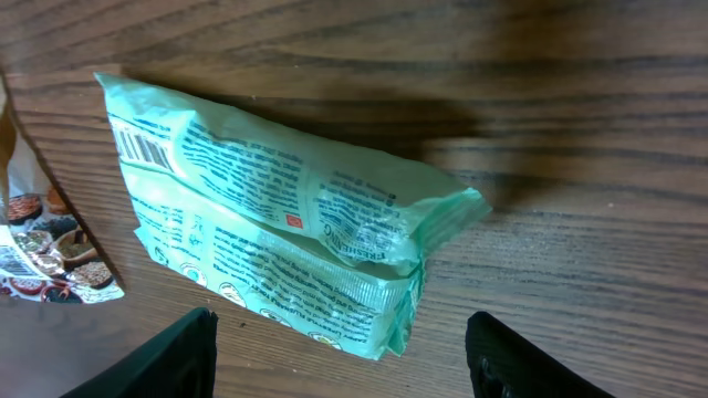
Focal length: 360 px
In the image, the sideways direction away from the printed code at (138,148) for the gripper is right.
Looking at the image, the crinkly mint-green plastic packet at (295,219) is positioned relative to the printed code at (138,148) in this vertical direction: down.
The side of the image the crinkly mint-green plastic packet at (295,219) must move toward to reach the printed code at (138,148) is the left.
